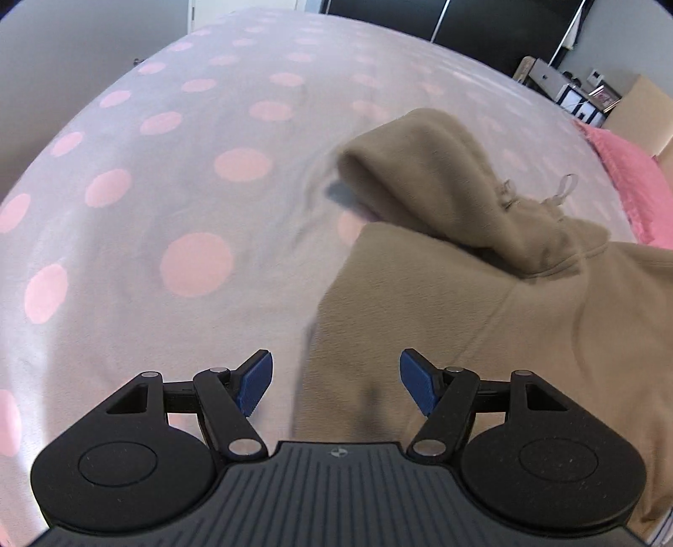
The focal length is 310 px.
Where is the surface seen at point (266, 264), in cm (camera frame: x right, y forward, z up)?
(-6.7, 29.4, 1.4)

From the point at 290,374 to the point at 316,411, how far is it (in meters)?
0.06

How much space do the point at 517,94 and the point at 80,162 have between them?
1.32m

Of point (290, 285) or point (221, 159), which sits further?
point (221, 159)

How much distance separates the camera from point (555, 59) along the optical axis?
150.5 centimetres

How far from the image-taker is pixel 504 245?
0.29m

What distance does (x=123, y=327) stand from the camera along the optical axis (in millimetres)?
226

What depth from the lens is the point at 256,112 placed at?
42.6 cm

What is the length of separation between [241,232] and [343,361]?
0.17 meters

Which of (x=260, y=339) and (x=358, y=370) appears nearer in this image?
(x=358, y=370)

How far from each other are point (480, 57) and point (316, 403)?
8.160ft

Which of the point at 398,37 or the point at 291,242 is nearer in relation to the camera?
the point at 291,242

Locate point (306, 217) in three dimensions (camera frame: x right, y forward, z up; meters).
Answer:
(-0.034, 0.334, 0.067)

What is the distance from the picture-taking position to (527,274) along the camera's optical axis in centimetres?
30.2

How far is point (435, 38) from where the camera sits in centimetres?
163.6

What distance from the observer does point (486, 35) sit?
1.52 m

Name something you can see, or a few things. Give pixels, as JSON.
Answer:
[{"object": "beige fleece hoodie", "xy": [483, 320]}]

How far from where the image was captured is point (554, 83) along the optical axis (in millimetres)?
1217
